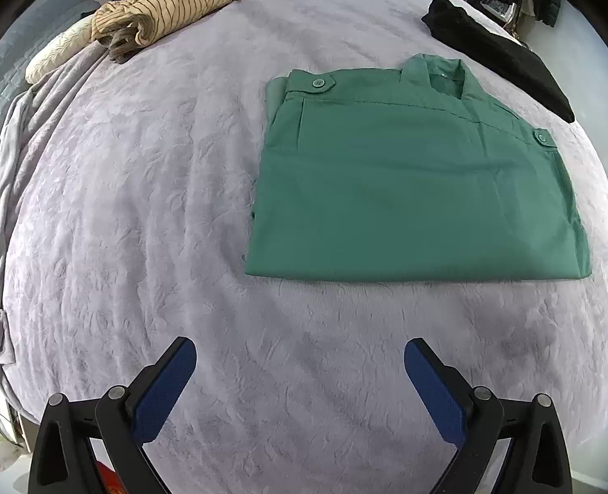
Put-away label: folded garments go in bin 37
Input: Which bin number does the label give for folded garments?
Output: The label says folded garments go in bin 37.
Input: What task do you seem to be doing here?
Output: Folding clothes
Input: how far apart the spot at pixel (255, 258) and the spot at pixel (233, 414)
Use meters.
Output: 0.146 m.
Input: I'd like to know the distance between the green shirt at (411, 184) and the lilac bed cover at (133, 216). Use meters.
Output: 0.315 m.
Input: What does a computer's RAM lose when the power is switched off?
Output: The data stored in it
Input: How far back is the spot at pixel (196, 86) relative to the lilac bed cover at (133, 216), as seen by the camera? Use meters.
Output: 0.063 m.
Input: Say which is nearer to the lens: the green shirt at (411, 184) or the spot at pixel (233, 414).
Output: The spot at pixel (233, 414).
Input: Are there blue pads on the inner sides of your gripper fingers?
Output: Yes, both gripper fingers have blue pads.
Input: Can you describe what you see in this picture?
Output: A folded green garment lies on a soft greyish-lilac cover in front of my two gripper fingers, with a tan striped item and a black item near the top edge.
